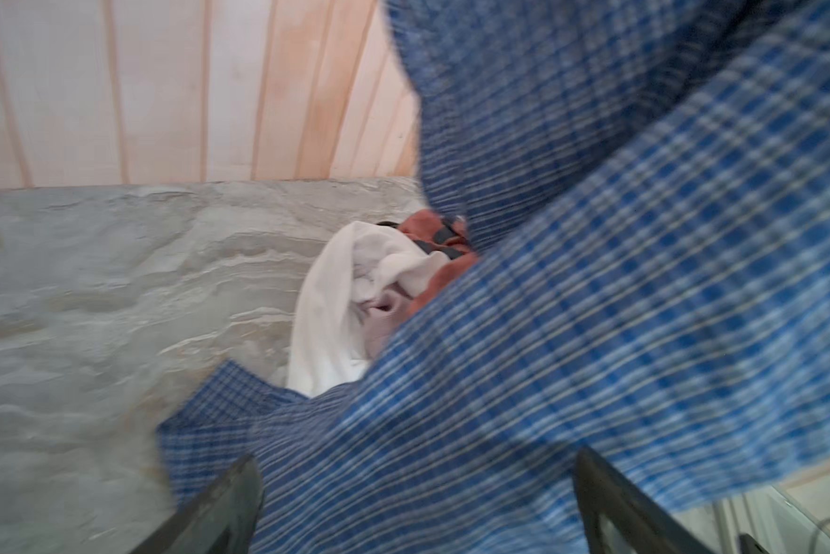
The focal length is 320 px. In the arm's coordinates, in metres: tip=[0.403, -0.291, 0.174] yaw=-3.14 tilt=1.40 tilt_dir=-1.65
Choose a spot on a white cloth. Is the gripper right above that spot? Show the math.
White cloth: at (370, 257)
Going straight down, the gripper lands: below the image
Error right in the image ~ -0.009 m
Error up in the image ~ 0.227 m
Image right, in the arm's axes = (cos(yaw), sin(yaw)) = (cos(-3.14), sin(-3.14)) = (-1.000, -0.002)
Image up, in the arm's axes = (-sin(yaw), cos(yaw)) = (0.002, -1.000)
Move = error right * image right + error up * image up = -0.009 * (-1.000, -0.002) + 0.227 * (0.002, -1.000) = (0.009, -0.227) m
Target = tip + move = (0.403, -0.291) + (0.009, -0.227) = (0.412, -0.518) m
Distance to move = sqrt(0.009**2 + (-0.227)**2) = 0.227 m
Lined up (within 0.02 m)? 0.227 >= 0.02, so no
